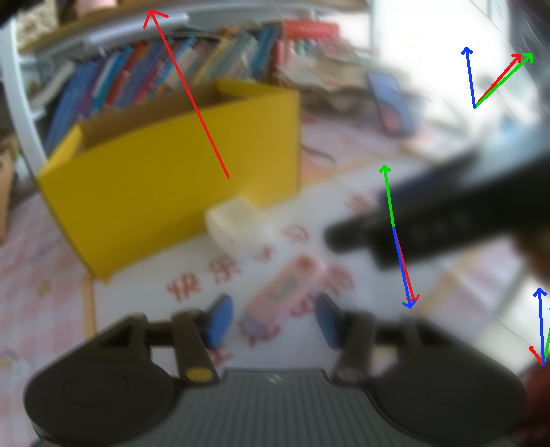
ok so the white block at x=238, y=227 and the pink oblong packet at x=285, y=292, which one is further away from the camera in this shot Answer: the white block
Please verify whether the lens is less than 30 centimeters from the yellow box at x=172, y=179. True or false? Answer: true
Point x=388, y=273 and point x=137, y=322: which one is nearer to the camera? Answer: point x=137, y=322
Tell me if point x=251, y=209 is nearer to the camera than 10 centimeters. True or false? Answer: false
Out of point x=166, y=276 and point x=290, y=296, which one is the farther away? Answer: point x=166, y=276
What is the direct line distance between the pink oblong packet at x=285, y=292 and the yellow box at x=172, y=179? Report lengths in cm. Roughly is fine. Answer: roughly 13 centimeters
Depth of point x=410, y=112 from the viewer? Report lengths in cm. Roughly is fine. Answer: roughly 53 centimeters
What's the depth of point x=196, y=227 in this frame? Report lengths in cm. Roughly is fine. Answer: roughly 24 centimeters
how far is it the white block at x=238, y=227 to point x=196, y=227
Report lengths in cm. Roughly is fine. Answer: roughly 5 centimeters
